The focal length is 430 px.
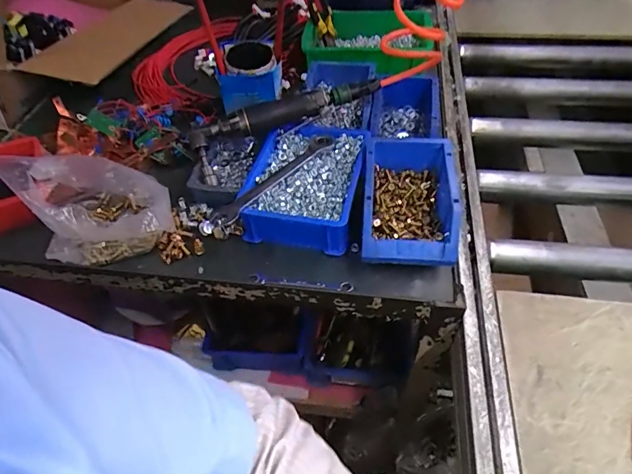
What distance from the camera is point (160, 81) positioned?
2.622 feet

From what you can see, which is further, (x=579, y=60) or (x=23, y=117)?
(x=579, y=60)

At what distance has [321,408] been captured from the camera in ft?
2.753

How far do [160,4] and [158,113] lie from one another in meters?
0.358

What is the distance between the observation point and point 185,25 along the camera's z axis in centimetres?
90.2

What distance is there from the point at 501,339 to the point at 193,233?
407mm

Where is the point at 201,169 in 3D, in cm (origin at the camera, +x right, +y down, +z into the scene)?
(-15.7, -9.4, 59.9)

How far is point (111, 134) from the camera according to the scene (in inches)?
26.76

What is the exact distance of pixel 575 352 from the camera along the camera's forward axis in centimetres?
47.4

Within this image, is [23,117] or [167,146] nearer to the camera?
[167,146]

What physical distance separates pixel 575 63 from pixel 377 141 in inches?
24.33

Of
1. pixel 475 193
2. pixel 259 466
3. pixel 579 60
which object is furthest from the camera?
pixel 579 60

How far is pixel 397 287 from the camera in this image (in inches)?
20.99

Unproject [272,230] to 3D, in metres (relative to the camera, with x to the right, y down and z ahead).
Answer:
(-0.056, -0.008, 0.558)

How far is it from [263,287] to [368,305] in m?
0.128

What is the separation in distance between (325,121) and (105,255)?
0.369m

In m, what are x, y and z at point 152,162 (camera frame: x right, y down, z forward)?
(-0.255, -0.115, 0.677)

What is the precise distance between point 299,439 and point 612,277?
1.647 ft

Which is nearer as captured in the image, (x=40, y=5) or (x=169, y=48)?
(x=169, y=48)

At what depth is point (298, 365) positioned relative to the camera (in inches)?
32.21

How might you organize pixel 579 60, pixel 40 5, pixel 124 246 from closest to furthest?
1. pixel 124 246
2. pixel 579 60
3. pixel 40 5

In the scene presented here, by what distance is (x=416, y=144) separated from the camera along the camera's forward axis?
600 mm

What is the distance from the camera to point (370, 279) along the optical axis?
540 mm
